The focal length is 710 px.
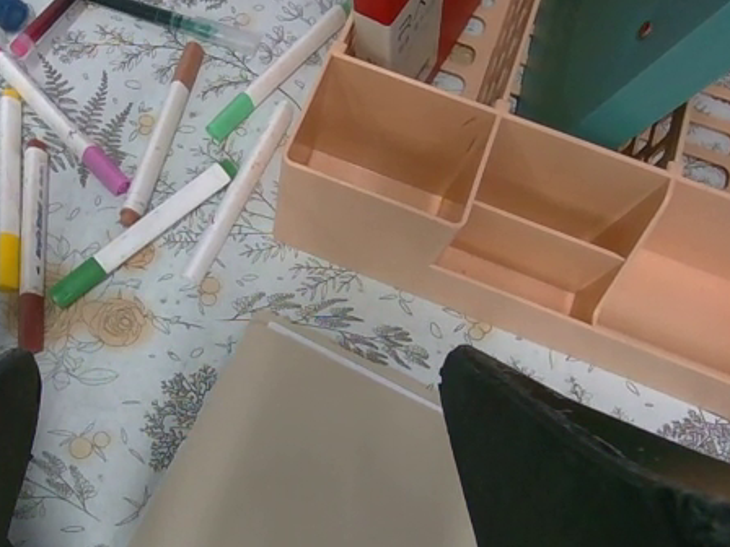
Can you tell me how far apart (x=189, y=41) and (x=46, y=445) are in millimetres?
254

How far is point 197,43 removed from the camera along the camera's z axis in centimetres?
42.5

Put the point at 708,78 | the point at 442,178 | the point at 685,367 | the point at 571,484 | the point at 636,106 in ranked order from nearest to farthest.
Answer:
1. the point at 571,484
2. the point at 708,78
3. the point at 636,106
4. the point at 685,367
5. the point at 442,178

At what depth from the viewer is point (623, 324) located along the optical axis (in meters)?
0.381

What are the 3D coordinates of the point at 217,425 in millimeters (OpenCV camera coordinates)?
(-75, 77, 347)

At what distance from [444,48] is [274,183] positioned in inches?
5.20

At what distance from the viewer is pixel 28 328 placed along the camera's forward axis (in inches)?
13.39

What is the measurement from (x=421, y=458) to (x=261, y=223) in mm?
150

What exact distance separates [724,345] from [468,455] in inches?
11.56

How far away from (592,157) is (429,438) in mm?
154

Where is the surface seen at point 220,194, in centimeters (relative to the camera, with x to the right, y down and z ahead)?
(-8.2, -4.5, 39.2)

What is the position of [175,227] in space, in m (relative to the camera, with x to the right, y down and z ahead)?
(-0.106, -0.026, 0.380)

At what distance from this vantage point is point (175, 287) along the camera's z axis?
1.212ft

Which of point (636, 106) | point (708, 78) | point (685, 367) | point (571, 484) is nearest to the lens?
point (571, 484)

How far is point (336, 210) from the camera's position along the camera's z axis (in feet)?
1.086

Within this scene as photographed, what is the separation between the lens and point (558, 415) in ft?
0.348

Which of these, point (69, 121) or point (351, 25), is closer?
point (351, 25)

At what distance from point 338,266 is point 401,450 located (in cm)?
10.3

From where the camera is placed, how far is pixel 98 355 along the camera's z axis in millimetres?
349

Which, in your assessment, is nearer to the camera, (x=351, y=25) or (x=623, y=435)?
(x=623, y=435)

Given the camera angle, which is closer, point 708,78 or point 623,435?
point 623,435

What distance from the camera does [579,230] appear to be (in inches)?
15.31

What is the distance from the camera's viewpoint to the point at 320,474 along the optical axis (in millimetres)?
345
